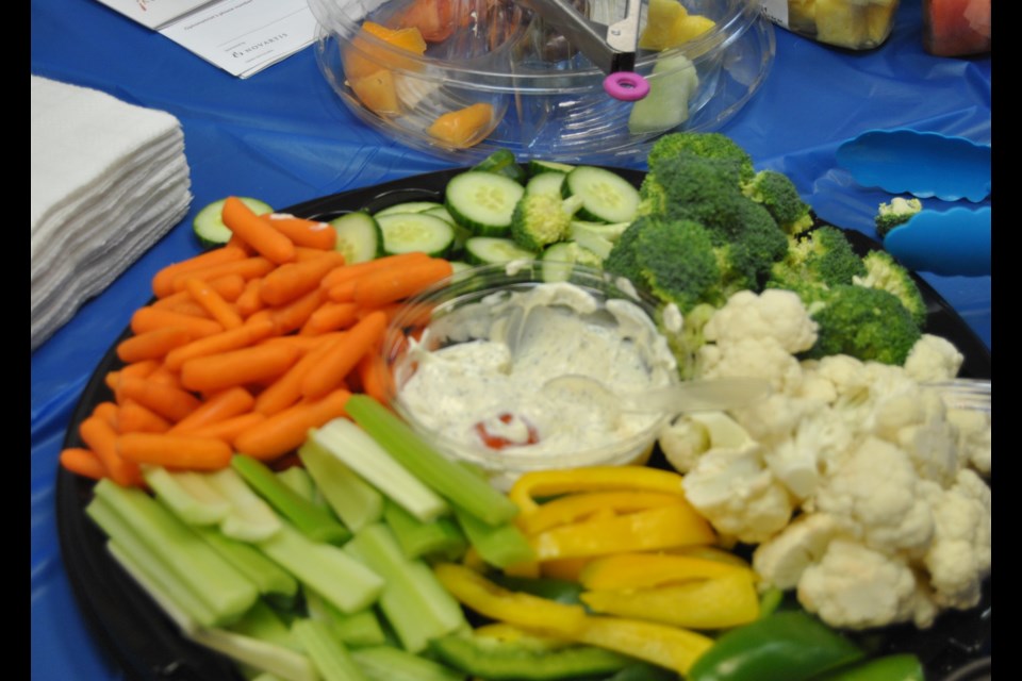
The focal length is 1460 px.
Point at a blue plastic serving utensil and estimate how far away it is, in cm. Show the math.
Pixel: (919, 164)
Edge pixels: (837, 152), (990, 173)
Apparent size = √((990 − 837)² + (173 − 152)²) = 154 px
Actual size ≈ 8.7 cm
Depth = focal length × actual size / apparent size = 1460 × 8.7 / 154 = 82.5 cm
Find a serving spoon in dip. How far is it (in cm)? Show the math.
Pixel: (662, 395)
Edge pixels: (541, 388), (767, 395)
Apparent size = √((767 − 541)² + (395 − 388)²) = 226 px
Actual size ≈ 9.2 cm
Depth = focal length × actual size / apparent size = 1460 × 9.2 / 226 = 59.4 cm
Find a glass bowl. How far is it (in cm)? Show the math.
Pixel: (510, 363)
Edge pixels: (384, 363), (676, 374)
Apparent size = √((676 − 384)² + (374 − 363)²) = 292 px
Actual size ≈ 12.7 cm
Depth = focal length × actual size / apparent size = 1460 × 12.7 / 292 = 63.5 cm
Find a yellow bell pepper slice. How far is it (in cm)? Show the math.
Pixel: (624, 534)
Edge pixels: (532, 545), (709, 524)
Apparent size = √((709 − 532)² + (545 − 524)²) = 178 px
Actual size ≈ 6.9 cm
Depth = focal length × actual size / apparent size = 1460 × 6.9 / 178 = 56.6 cm
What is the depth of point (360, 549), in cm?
57.3
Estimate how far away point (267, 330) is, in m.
0.629
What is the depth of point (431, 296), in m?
0.656
